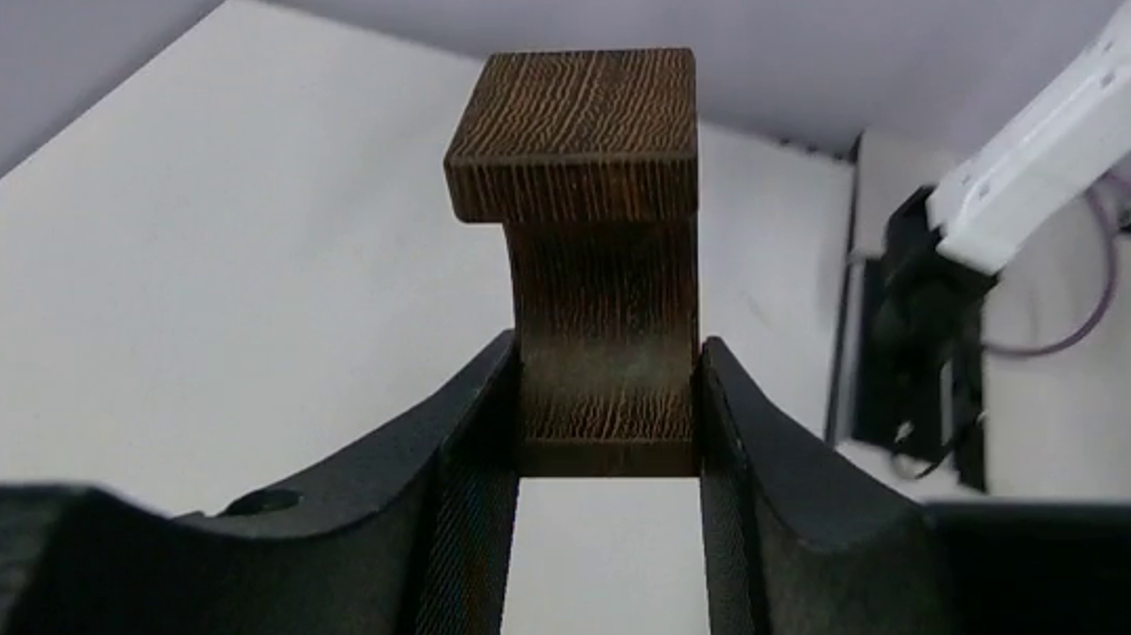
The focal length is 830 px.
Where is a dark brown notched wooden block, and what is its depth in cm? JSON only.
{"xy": [583, 244], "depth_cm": 12.4}
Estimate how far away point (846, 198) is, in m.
0.821
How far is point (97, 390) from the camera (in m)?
0.555
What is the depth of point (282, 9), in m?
0.879
